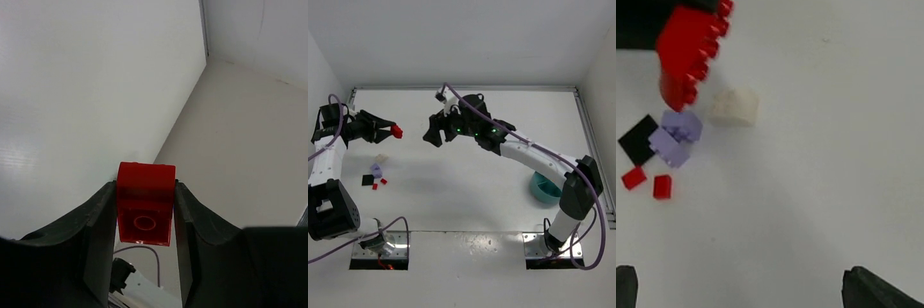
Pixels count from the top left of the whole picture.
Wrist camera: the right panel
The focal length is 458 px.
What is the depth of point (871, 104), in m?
0.442
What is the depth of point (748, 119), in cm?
47.1
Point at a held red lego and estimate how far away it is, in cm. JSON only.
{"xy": [689, 50], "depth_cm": 21.8}
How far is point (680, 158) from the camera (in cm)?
47.6
